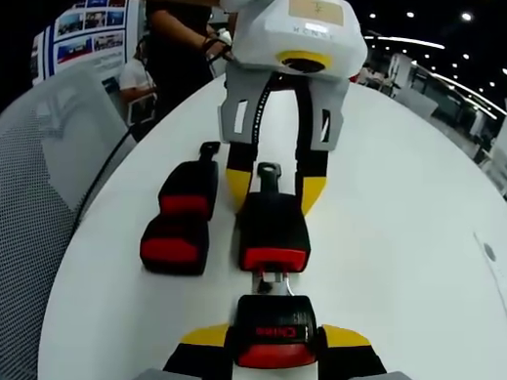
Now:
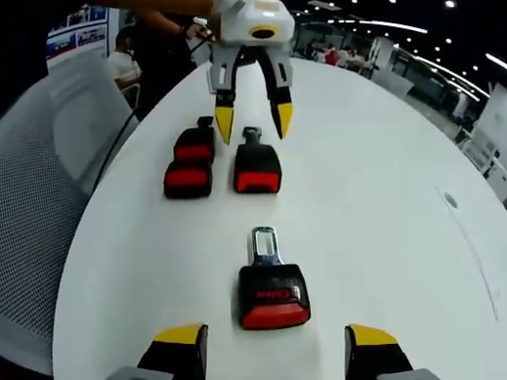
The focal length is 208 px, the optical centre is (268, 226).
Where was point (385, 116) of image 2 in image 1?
[416, 144]
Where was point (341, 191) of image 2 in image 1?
[383, 260]
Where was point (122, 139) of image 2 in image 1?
[112, 167]
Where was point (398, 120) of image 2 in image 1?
[429, 148]
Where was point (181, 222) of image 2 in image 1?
[165, 308]
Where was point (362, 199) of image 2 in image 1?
[407, 269]
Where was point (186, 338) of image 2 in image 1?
on the gripper
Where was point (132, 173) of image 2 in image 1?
[113, 220]
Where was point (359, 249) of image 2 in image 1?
[400, 345]
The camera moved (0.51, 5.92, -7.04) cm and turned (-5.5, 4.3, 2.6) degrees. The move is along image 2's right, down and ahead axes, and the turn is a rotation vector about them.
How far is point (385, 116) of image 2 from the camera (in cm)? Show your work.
Same point in image 1: (416, 144)
Lens distortion: too large to triangulate
Depth by eye ≈ 55.6 cm
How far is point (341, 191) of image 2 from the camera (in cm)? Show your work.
Same point in image 1: (383, 260)
Lens distortion: too large to triangulate
Depth by eye ≈ 27.2 cm
